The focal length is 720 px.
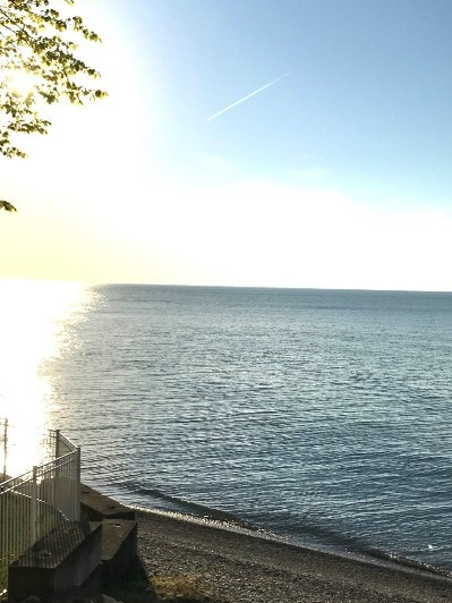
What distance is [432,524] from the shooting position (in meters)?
24.4

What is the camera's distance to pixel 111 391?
54.0 metres

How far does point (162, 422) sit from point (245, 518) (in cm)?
1731

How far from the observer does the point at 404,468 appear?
3172 centimetres

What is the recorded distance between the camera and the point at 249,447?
35513mm

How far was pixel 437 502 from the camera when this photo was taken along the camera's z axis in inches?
1052

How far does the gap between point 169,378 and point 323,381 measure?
13472 mm

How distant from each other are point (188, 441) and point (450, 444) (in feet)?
44.3

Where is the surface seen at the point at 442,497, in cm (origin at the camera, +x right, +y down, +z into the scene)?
(836, 756, 2748)

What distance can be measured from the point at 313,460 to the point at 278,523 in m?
8.59

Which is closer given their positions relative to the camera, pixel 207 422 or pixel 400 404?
pixel 207 422

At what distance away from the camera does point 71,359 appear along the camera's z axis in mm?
78604

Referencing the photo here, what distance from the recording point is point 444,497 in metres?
27.5

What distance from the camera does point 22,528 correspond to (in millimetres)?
11017

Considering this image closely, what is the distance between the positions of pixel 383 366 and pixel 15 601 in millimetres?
70292

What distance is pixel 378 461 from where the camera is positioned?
3282 centimetres

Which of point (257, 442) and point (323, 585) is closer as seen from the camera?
point (323, 585)

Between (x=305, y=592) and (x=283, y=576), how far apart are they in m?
1.30

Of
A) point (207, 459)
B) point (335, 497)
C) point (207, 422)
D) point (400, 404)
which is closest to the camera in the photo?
point (335, 497)

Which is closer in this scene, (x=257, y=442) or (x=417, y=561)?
(x=417, y=561)

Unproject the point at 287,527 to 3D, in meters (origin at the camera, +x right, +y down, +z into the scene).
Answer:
(2.08, 7.68, 24.14)

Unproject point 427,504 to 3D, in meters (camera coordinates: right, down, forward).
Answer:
(7.51, 7.58, 26.48)

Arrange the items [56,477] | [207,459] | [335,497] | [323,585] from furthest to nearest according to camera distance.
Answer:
[207,459], [335,497], [323,585], [56,477]
